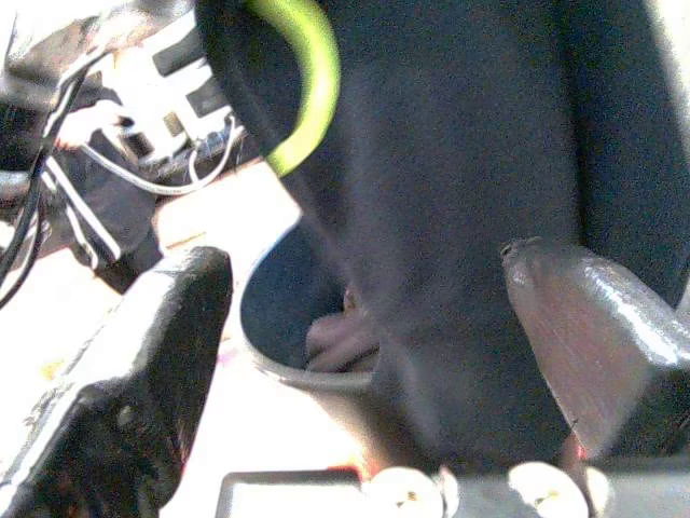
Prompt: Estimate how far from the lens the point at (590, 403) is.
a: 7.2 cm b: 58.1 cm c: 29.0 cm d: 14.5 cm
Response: a

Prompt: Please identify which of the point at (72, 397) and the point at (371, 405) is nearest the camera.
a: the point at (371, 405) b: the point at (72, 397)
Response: b

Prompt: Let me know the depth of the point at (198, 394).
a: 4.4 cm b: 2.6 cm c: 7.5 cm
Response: c

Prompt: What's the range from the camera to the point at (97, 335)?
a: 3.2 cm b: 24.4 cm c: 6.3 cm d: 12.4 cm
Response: c

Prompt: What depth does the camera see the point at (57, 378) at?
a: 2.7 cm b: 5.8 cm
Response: b

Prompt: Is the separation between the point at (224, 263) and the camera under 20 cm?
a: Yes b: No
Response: a

